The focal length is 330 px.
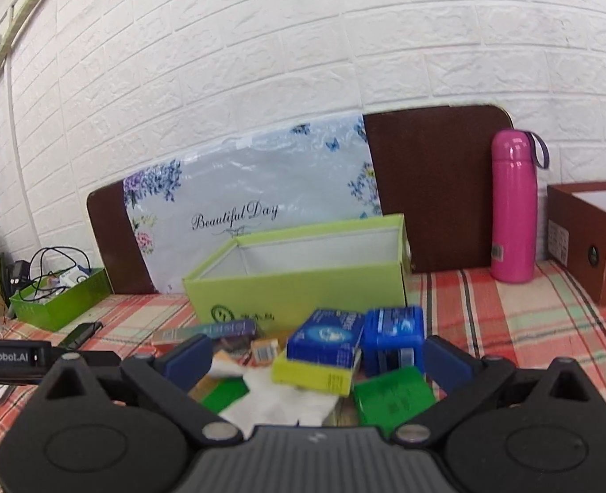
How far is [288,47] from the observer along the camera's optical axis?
44.4 cm

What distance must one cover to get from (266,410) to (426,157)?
37.6cm

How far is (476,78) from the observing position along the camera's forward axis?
0.382 m

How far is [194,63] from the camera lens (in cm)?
49.2

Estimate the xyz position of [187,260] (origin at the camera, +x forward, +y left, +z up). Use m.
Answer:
(0.604, 0.220, -0.026)

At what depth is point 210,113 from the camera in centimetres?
51.7

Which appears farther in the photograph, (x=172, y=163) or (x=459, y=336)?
(x=172, y=163)

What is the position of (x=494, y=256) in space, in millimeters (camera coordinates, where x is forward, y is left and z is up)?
(388, -255, -11)

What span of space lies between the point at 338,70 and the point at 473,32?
0.216 m

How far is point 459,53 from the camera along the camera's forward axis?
1.233 feet

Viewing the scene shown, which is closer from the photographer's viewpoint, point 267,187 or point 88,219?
point 267,187

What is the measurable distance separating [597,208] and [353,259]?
13.90 inches

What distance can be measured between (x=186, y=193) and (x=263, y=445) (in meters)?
0.556

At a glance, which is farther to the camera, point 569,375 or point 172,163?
point 172,163

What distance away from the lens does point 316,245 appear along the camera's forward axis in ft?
1.664

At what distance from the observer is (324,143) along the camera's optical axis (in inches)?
18.10

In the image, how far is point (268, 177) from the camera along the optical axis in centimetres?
50.2

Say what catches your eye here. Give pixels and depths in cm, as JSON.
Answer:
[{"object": "blue-and-yellow box", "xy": [322, 351], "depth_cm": 25.3}]
